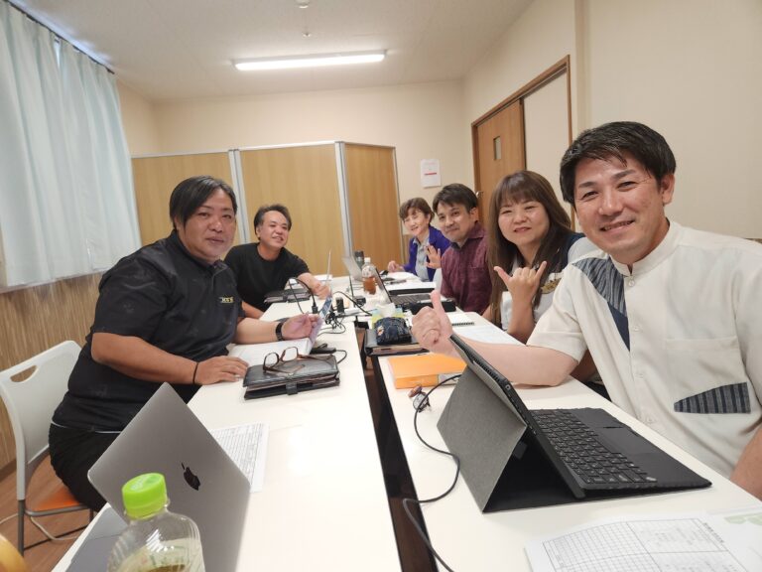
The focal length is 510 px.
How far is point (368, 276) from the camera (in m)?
2.90
